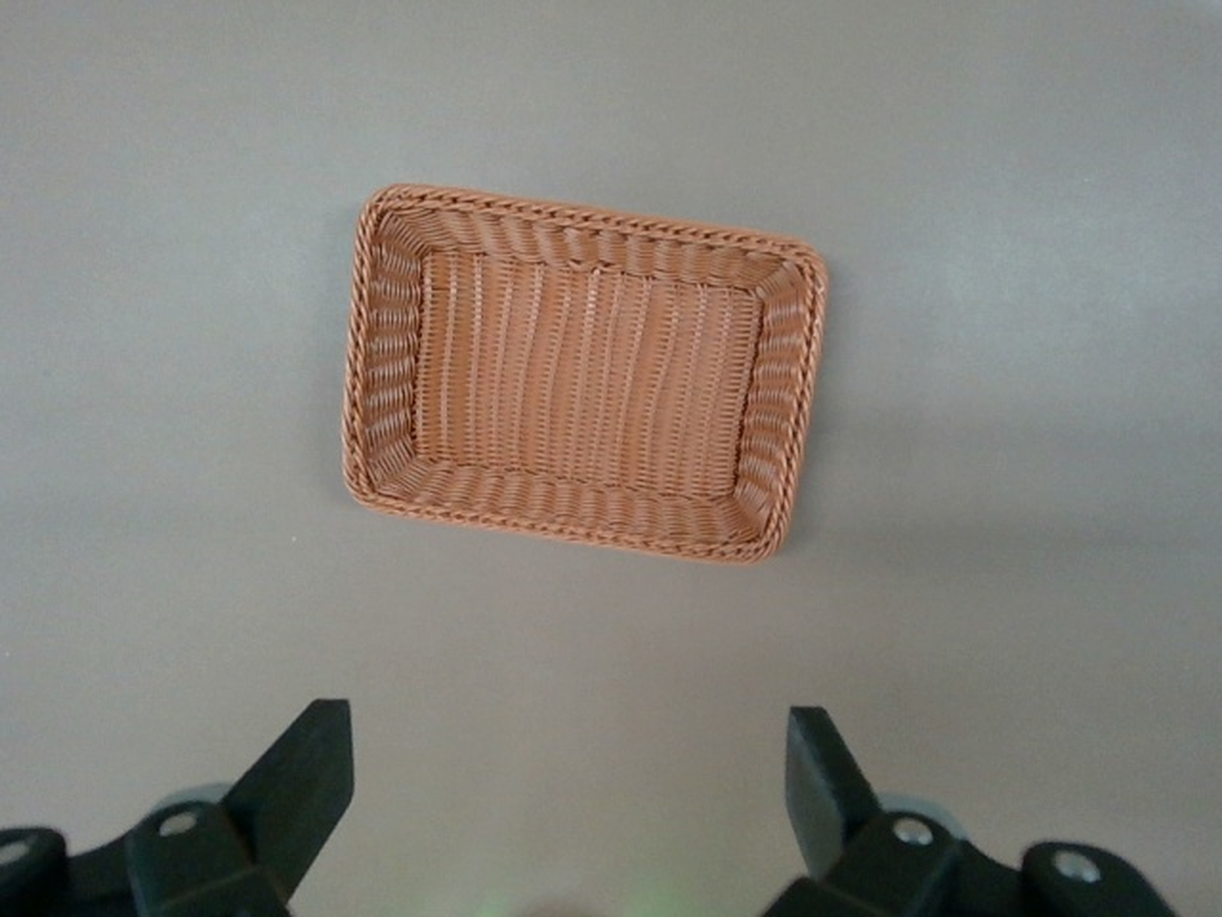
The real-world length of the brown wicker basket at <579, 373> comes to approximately thirty-four centimetres.
